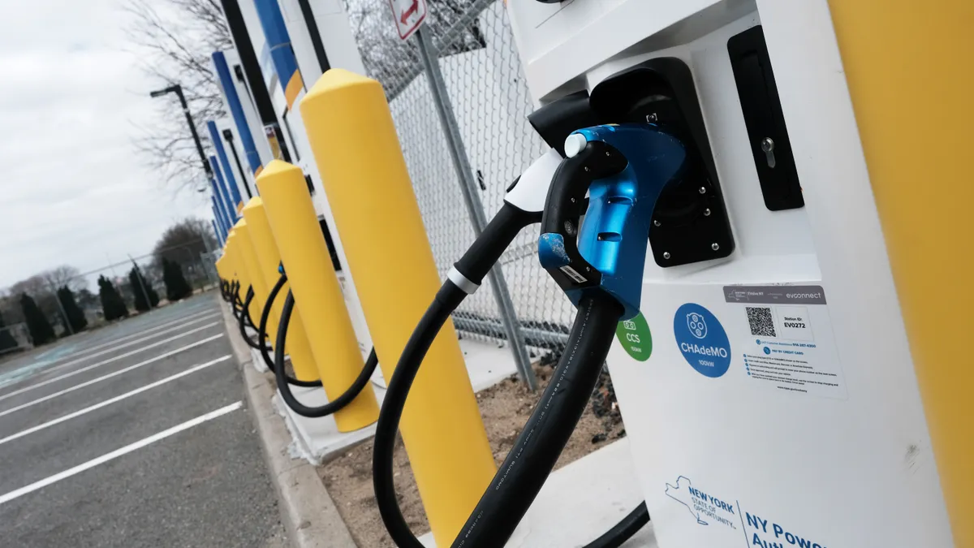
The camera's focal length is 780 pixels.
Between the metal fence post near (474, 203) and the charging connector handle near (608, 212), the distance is 1.68 meters.
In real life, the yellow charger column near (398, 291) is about 1.12 meters long.
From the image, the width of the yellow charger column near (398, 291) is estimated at 0.19 meters.
